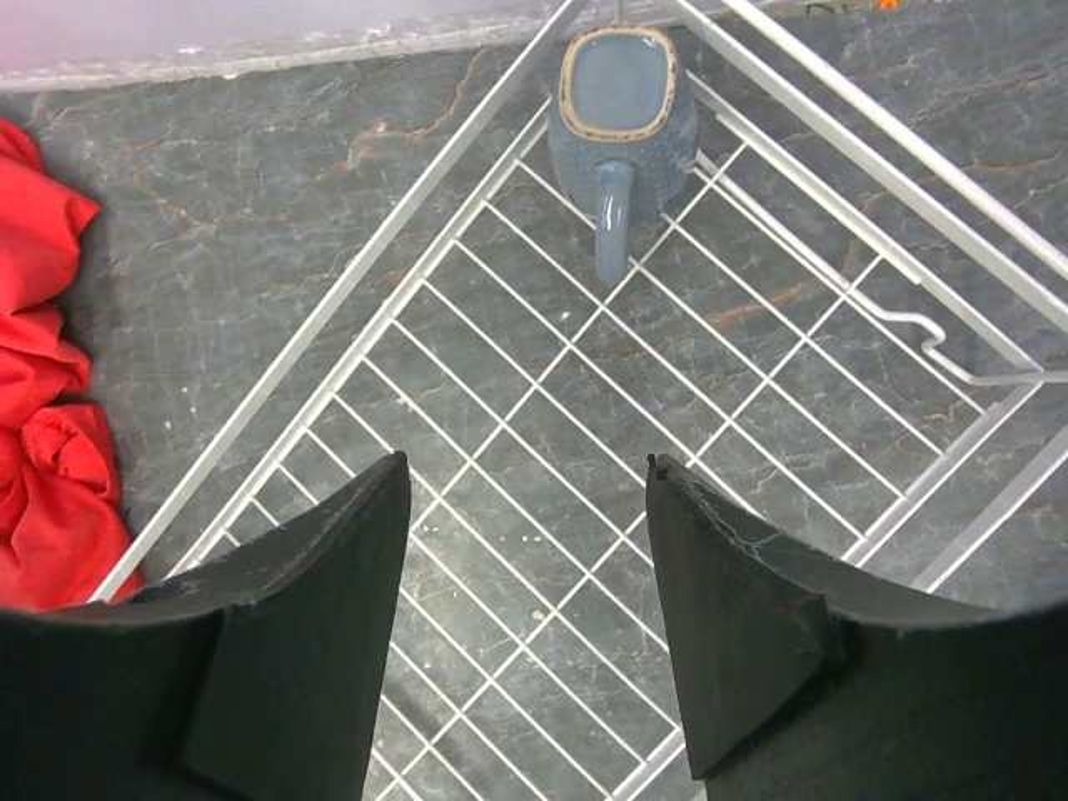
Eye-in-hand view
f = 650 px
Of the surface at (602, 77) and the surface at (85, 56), the surface at (85, 56) is lower.
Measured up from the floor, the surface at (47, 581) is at 3.8 cm.
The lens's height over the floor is 37.7 cm.
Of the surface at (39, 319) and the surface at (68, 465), the surface at (39, 319) is higher.
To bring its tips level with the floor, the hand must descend 23.0 cm.
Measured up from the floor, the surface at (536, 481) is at 0.0 cm.
